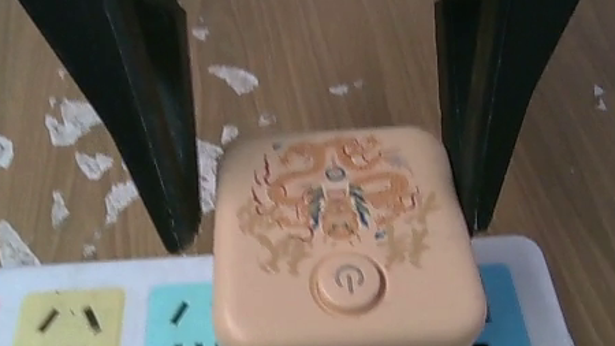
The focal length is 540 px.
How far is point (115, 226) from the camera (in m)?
0.223
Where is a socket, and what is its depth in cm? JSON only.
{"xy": [67, 341], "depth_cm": 16.6}
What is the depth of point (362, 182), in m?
0.123
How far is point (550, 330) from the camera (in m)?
0.164
